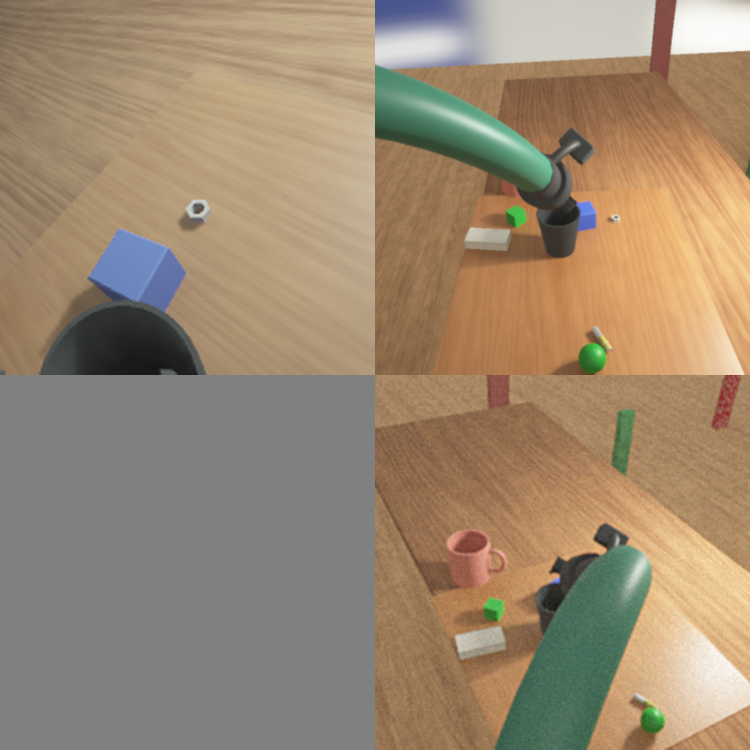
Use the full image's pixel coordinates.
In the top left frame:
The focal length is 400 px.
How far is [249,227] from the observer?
30.4 centimetres

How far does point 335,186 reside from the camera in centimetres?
30.6

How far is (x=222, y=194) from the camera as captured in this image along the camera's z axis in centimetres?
32.6

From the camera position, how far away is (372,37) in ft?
1.249

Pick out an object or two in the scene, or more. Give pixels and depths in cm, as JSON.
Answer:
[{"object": "cube", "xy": [137, 270], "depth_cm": 25.6}, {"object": "nut", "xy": [196, 206], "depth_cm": 32.1}]

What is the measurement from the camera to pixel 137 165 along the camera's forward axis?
369 mm

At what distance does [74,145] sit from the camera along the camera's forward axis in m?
0.416

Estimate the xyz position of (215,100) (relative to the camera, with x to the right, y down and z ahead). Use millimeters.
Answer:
(20, -81, 389)

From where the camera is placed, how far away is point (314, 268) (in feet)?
0.905

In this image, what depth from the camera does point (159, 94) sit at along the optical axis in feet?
1.383
